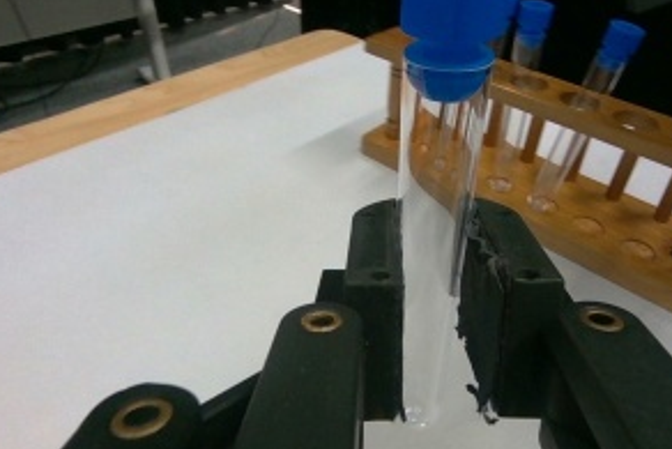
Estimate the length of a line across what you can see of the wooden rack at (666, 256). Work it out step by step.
True size ≈ 9.0 cm
Edge pixels: (599, 272), (654, 113)
Apparent size = √((654 − 599)² + (272 − 113)²) = 168 px
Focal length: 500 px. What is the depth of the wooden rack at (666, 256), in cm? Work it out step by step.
Depth = focal length × true size ÷ apparent size = 500 × 9.0 ÷ 168 = 26.8 cm
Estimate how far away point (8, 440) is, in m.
0.198
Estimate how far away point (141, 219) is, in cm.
30.1
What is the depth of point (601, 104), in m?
0.260
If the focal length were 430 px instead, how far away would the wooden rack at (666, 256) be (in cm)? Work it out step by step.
Depth = focal length × true size ÷ apparent size = 430 × 9.0 ÷ 168 = 23.0 cm
